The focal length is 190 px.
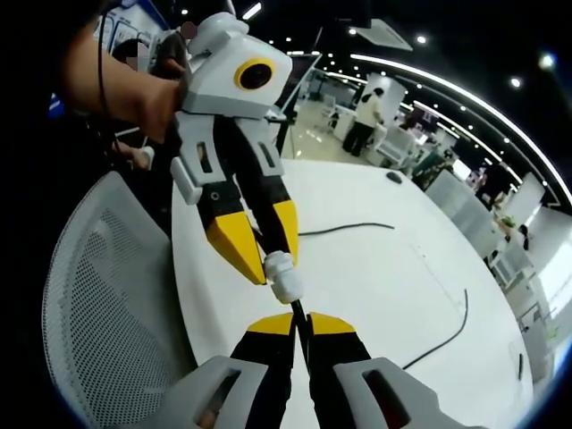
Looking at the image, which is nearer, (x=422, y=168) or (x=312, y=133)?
(x=422, y=168)

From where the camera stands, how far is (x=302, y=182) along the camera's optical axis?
554mm

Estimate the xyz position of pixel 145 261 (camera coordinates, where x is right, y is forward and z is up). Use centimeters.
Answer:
(-21.8, 20.9, -5.8)

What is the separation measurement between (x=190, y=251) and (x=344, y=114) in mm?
4125

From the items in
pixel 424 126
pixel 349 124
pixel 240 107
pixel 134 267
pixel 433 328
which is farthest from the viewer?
pixel 349 124

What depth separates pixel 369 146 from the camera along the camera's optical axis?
3.261 metres

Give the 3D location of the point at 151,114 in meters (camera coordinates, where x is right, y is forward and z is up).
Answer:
(-0.131, 0.115, 0.098)

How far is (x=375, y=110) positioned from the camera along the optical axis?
107.52 inches

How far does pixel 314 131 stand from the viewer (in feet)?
12.598

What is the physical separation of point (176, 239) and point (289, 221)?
260 mm

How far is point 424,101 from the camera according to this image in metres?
4.048

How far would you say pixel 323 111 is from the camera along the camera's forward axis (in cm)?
392.5

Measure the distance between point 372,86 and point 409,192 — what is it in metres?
5.508

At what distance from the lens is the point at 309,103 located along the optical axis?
470.7 cm

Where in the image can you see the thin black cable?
(298,309)

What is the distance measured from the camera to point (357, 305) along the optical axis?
30.3 cm

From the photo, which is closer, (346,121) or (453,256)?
(453,256)

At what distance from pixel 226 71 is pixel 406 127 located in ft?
11.524
